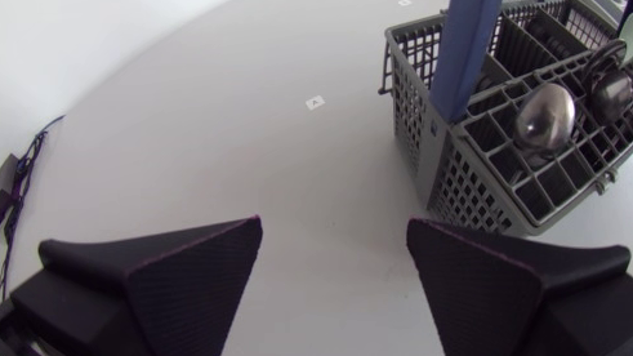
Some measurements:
The photo places the spot at pixel column 502, row 98 at a depth of 13.1 centimetres.
The spot at pixel column 143, row 129 lies at roughly 36.1 centimetres from the camera.
Out of the spot at pixel column 262, row 92 and the spot at pixel column 548, row 13, closest to the camera is the spot at pixel column 548, row 13.
The estimated depth of the spot at pixel column 295, row 139 from the camera is 29.0 centimetres.
Measured from the camera, the spot at pixel column 400, row 129 is 23.0 centimetres away.
